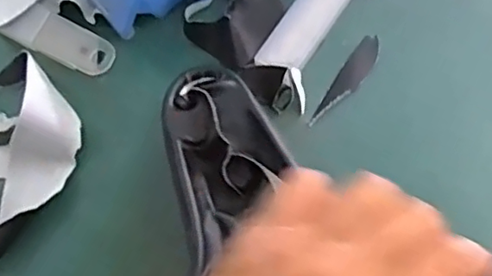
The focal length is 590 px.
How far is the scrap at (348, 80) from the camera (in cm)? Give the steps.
Edges: (374, 35), (311, 125)
Physical size: about 6.3 cm
Apparent size = sqrt((374 - 311)^2 + (125 - 35)^2) = 110 px
Depth = focal length * physical size / apparent size = 590 * 6.3 / 110 = 33.8 cm
